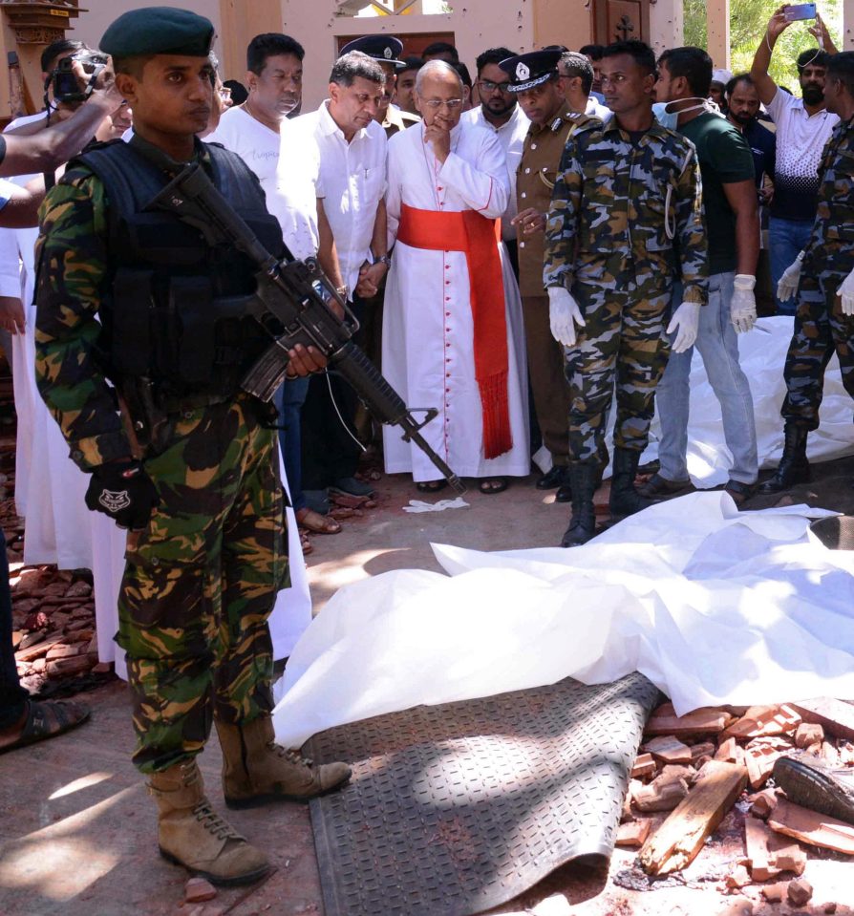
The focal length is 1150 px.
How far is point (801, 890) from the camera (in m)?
2.537
